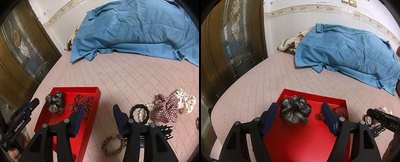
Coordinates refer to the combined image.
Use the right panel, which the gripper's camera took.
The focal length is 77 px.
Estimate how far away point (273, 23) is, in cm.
75.4
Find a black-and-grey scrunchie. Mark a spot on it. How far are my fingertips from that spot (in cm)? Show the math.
Where the fingertips would meet: pixel (299, 103), depth ≈ 13.1 cm
Black-and-grey scrunchie: pixel (295, 110), depth ≈ 20.4 cm
Ahead = object depth − fingertip depth = 20.4 − 13.1 = 7.3 cm
Right of the fingertips ≈ -1.1 cm
Down from the fingertips ≈ 4.2 cm
Straight-line distance = √(ahead² + right² + down²) = √(7.3² + (-1.1)² + 4.2²) = 8.5 cm
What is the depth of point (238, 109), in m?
0.23
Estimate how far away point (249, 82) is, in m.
0.36
